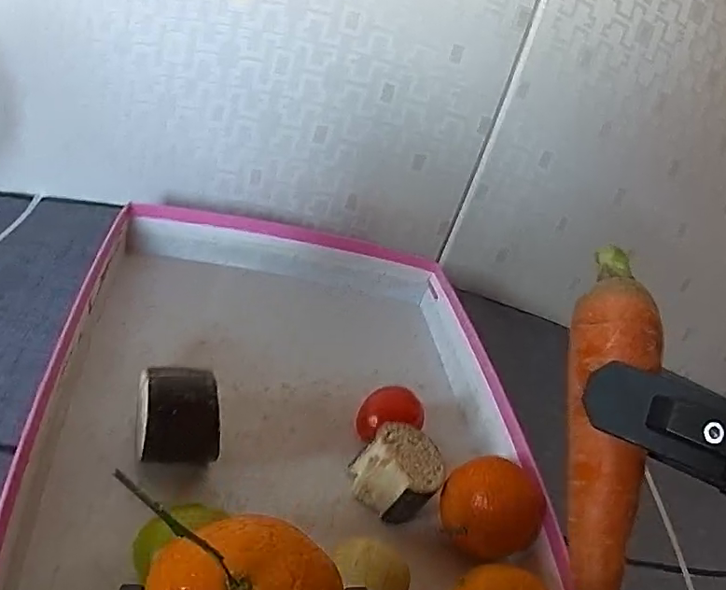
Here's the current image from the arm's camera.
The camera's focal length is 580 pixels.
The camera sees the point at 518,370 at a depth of 0.342 meters.
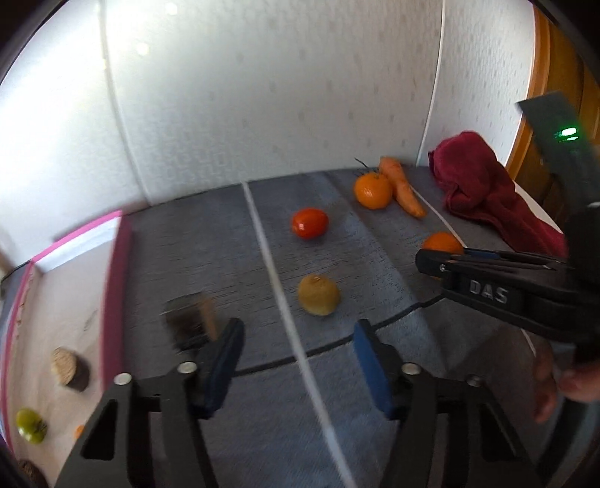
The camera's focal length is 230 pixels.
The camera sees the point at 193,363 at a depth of 0.073 meters.
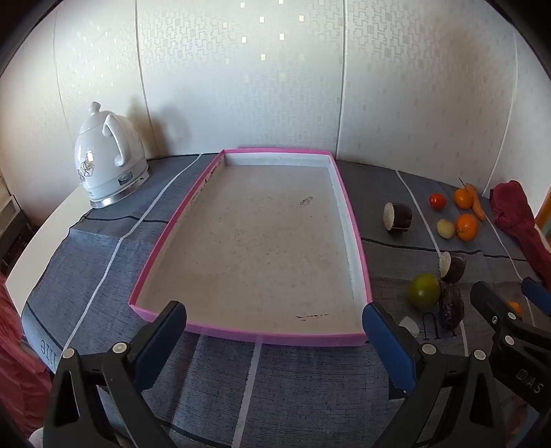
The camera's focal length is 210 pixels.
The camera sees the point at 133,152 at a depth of 0.299 meters.
